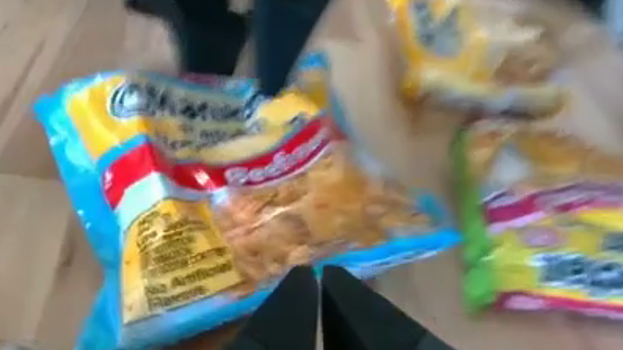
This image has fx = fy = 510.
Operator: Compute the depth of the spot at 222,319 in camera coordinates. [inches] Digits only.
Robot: 6.1
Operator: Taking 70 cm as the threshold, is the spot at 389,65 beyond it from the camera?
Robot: no
